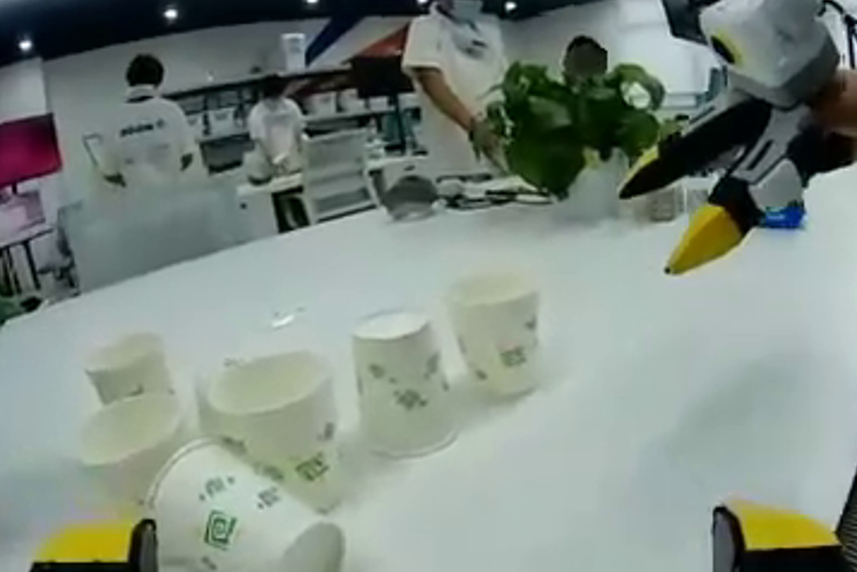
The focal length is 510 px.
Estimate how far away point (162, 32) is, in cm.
423.5
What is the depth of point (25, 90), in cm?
325.7
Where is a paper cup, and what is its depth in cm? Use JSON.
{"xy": [493, 306], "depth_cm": 35.1}
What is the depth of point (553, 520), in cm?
25.3
